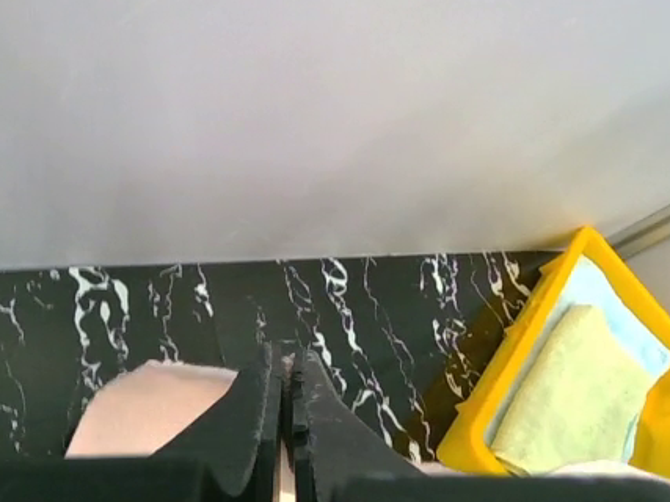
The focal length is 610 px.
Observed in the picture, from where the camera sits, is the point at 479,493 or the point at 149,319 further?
the point at 149,319

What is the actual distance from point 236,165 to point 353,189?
0.353 ft

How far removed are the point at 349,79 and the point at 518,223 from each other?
0.366 m

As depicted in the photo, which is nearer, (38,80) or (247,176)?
(38,80)

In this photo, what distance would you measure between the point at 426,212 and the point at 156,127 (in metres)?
0.281

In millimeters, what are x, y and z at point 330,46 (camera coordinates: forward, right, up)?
(298, -3, 97)

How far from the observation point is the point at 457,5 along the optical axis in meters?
0.301

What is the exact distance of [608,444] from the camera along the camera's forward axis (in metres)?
0.591

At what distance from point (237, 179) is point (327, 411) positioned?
11.79 inches

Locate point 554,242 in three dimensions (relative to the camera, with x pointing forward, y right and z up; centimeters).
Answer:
(74.5, 26.0, 0.9)

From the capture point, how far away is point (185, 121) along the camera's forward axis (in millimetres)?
316

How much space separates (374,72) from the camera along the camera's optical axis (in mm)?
329

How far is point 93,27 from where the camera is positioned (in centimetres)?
24.2

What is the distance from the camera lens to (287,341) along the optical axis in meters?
0.492

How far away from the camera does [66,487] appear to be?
1.26 inches

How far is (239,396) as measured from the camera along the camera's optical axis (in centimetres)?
10.8

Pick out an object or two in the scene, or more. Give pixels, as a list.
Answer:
- peach-pink towel [140, 405]

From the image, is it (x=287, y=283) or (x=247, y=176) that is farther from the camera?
(x=287, y=283)
